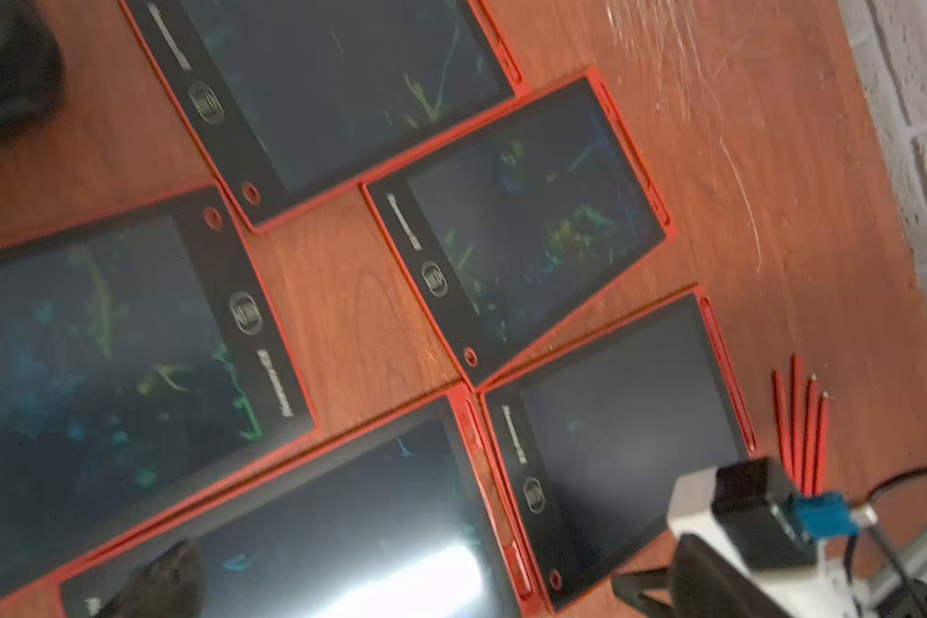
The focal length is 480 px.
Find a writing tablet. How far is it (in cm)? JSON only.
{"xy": [525, 212], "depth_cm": 33.6}
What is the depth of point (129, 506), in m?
0.23
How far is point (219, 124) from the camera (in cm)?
27.0
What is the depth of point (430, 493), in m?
0.28
